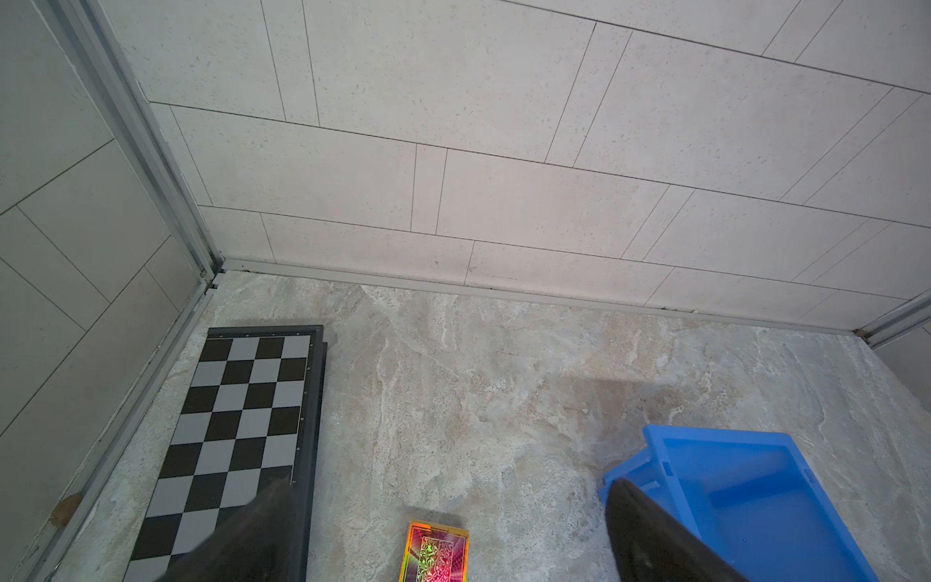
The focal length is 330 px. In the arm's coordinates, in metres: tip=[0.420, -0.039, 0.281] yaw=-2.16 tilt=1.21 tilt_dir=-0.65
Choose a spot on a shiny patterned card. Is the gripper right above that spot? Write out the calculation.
Shiny patterned card: at (438, 544)
Going straight down, the gripper lands at: (412, 567)
Gap right in the picture: about 0.021 m
Gap up in the picture: about 0.015 m
Picture right, in the arm's axes = (cos(yaw), sin(yaw)) = (cos(-2.16), sin(-2.16)) = (-0.556, -0.831)
Picture up, in the arm's axes = (-sin(yaw), cos(yaw)) = (0.831, -0.556)
Move = gap right * picture right + gap up * picture up = 0.021 * (-0.556, -0.831) + 0.015 * (0.831, -0.556) = (0.001, -0.026) m
Goal = tip + move = (0.420, -0.039) + (0.001, -0.026) = (0.421, -0.065) m
Distance to move = sqrt(0.001^2 + (-0.026)^2) = 0.026 m
Lined up (within 0.02 m)? 0.026 >= 0.02, so no
